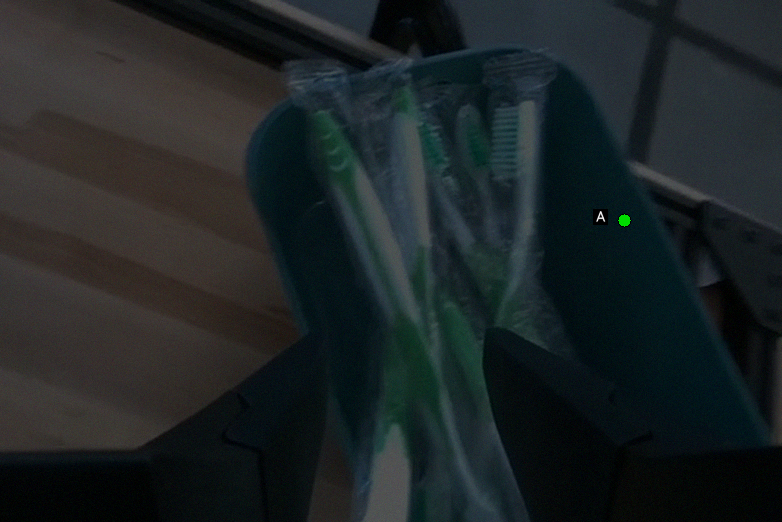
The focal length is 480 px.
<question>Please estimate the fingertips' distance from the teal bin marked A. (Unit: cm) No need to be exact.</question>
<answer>The gap is 13 centimeters.</answer>
